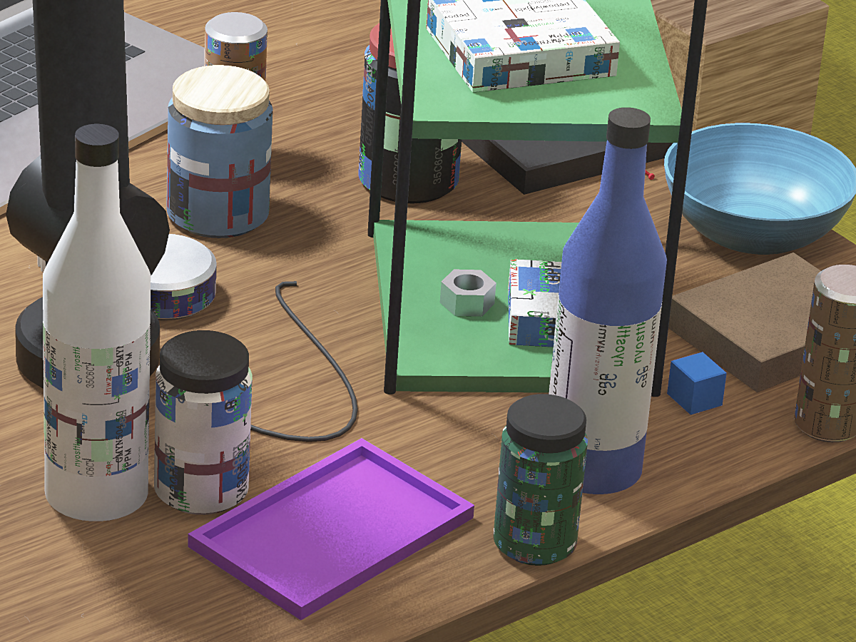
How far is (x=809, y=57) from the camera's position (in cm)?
417.2

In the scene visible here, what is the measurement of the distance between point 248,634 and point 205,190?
529 mm

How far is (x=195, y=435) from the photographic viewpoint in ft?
7.301

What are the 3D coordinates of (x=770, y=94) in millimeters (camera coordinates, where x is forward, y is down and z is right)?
(4156, -304, 458)

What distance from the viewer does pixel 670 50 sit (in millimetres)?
4089

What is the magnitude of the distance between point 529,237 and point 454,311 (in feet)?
0.470

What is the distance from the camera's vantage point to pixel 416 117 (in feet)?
7.535

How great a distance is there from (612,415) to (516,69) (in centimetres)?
27.3

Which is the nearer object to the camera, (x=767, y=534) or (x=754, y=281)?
(x=754, y=281)

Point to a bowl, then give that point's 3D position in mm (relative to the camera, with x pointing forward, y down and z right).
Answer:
[763, 186], at (2698, -117, 292)

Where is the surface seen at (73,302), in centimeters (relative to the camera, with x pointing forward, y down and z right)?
(215.8, -1.3, -24.7)

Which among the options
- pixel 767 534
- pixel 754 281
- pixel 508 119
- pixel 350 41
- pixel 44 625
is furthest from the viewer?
pixel 767 534

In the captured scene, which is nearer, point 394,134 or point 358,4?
point 394,134

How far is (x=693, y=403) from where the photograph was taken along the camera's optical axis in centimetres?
241.2

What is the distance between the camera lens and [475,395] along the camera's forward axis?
2423mm

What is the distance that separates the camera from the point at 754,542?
3.664 metres

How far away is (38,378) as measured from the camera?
2.388 m

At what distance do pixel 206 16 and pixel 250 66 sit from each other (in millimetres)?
317
